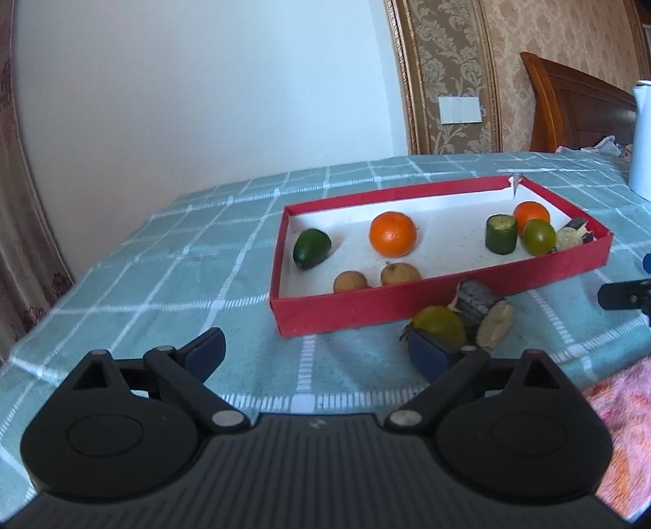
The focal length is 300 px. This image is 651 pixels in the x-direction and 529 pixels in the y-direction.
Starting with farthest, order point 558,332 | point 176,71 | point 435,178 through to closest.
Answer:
point 176,71
point 435,178
point 558,332

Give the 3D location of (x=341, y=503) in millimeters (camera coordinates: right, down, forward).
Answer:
(4, 40, 37)

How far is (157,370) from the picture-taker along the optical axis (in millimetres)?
77

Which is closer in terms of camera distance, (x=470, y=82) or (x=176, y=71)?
(x=176, y=71)

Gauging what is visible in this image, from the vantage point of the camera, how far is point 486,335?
5.99 inches

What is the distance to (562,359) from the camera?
133 millimetres

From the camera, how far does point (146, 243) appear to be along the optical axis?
428mm

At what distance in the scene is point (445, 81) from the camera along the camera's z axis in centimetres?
75.4

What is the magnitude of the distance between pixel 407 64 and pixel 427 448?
2.991 feet

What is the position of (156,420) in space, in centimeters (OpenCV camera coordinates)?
(-3.6, 3.6, 5.4)

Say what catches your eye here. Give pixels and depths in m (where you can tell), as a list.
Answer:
- pink towel (619,411)
- teal checked cloth (183,277): 0.308 m
- olive-green fruit (440,328)
- red tray (440,301)
- green round fruit (538,237): 0.217 m
- green avocado (311,248): 0.268 m

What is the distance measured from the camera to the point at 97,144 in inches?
27.07

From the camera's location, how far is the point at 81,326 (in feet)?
0.817

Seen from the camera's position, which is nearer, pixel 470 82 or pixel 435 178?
pixel 435 178

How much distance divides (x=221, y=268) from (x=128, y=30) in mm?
854

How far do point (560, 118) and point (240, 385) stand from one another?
132.1 centimetres

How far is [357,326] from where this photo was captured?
7.87 inches

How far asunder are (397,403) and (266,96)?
834 mm
